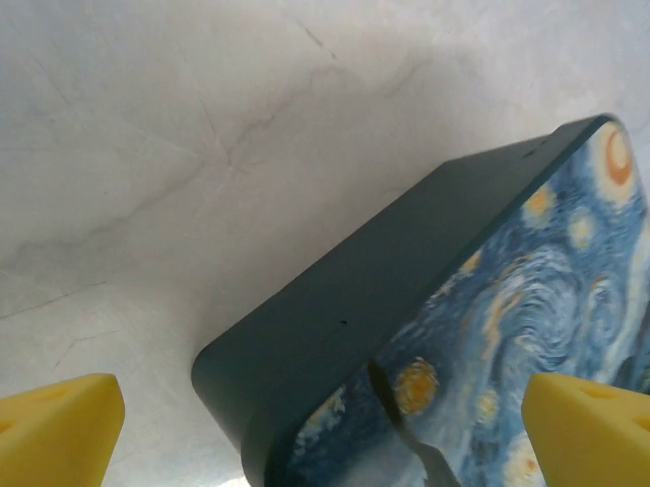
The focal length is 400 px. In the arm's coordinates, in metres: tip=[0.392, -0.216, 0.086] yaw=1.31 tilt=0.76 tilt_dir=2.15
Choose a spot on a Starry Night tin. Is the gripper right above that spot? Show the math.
Starry Night tin: pixel (380, 372)
Going straight down, the gripper lands at: (322, 395)
Error right in the image ≈ 0.010 m
Error up in the image ≈ 0.007 m
Image right, in the arm's axes = (cos(yaw), sin(yaw)) = (cos(1.31), sin(1.31)) = (0.258, 0.966)
Image up, in the arm's axes = (-sin(yaw), cos(yaw)) = (-0.966, 0.258)
Move = error right × image right + error up × image up = 0.010 × (0.258, 0.966) + 0.007 × (-0.966, 0.258) = (-0.004, 0.011) m
Target = tip + move = (0.392, -0.216) + (-0.004, 0.011) = (0.388, -0.205) m
Length of the move = √((-0.004)² + 0.011²) = 0.012 m
Lined up (within 0.02 m)? 0.012 < 0.02, so yes
